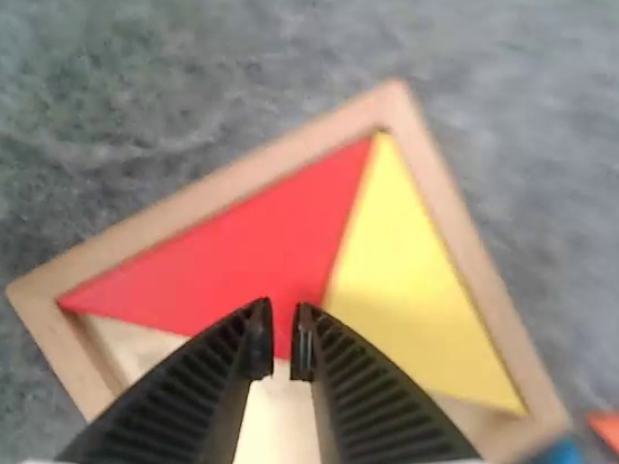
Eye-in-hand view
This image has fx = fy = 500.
<question>What depth does the camera see the spot at pixel [298, 30] at? Answer in a sentence.</question>
<answer>It's roughly 14.6 centimeters from the lens.</answer>
<question>I'm trying to figure out if the spot at pixel [424, 262] or the spot at pixel [297, 356] is closer to the camera. Which? Tell me briefly.</question>
<answer>The spot at pixel [297, 356].</answer>
<question>The spot at pixel [612, 449] vs the spot at pixel [110, 349], which is nearer the lens? Answer in a sentence.</question>
<answer>Pretty sure it's the spot at pixel [110, 349].</answer>
<question>Are the camera and the spot at pixel [616, 426] separated by more than 6.8 centimeters? (yes/no)</question>
<answer>yes</answer>
<question>depth from camera for the spot at pixel [536, 107]
Tell me briefly.</question>
<answer>Close to 15.8 centimeters.</answer>
<question>I need the actual distance from the spot at pixel [612, 449] to the spot at pixel [297, 356], not the on-screen one. Tell me briefly.</question>
<answer>Best guess: 12.3 centimeters.</answer>
<question>Distance between the spot at pixel [616, 426] and the spot at pixel [536, 107] please
Tell me briefly.</question>
<answer>Around 10.4 centimeters, point to point.</answer>
